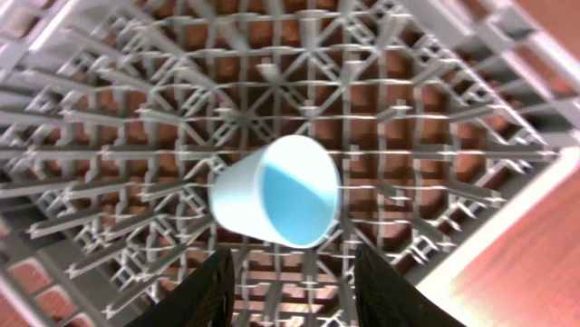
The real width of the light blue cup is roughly 0.092 m.
